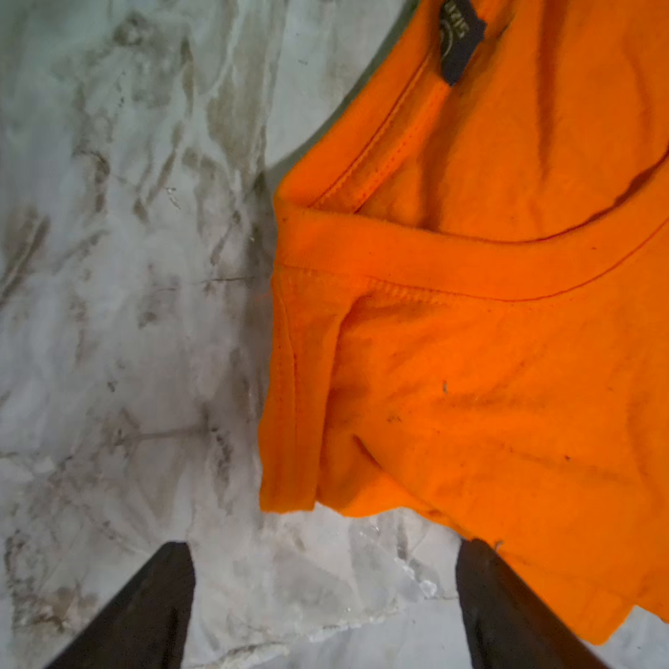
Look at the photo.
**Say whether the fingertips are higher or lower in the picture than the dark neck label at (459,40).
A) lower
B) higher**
A

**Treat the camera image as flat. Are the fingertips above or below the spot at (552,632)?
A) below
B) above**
B

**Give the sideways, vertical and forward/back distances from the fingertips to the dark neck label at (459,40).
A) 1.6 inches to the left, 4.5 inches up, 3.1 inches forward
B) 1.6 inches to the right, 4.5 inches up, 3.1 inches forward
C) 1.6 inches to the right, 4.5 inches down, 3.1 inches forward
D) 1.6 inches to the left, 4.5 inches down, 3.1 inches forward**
B

